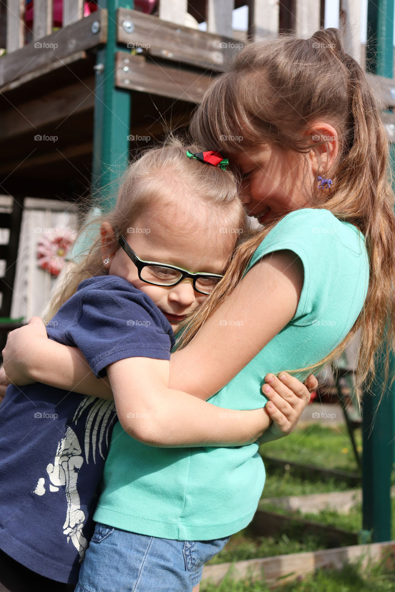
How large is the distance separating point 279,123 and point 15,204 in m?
4.89

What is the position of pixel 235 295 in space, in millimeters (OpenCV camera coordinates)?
(84, -1, 1260)

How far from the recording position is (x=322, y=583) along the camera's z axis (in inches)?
109

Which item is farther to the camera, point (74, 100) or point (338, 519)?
point (338, 519)

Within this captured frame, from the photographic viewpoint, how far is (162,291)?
52.9 inches

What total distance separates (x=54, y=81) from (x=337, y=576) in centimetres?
297

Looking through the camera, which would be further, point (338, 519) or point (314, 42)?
point (338, 519)

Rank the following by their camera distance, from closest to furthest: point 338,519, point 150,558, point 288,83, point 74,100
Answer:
1. point 150,558
2. point 288,83
3. point 74,100
4. point 338,519

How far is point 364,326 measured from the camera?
1.50 m

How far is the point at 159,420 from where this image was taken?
1.09 meters

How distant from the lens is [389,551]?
3.07 meters

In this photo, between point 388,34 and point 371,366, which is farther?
point 388,34

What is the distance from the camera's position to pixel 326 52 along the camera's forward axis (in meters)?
1.53

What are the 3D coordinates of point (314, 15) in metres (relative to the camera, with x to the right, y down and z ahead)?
(0.70, -1.69, 3.43)

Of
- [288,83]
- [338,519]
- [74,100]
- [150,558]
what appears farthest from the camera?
[338,519]

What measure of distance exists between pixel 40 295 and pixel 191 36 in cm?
381

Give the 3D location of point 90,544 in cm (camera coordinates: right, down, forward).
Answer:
(-23, 53, 121)

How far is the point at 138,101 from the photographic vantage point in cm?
302

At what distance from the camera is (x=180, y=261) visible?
133cm

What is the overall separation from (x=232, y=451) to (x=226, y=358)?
221mm

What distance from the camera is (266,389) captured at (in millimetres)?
1266

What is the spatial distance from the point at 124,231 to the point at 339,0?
9.15 feet

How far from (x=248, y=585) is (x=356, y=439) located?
4.19m
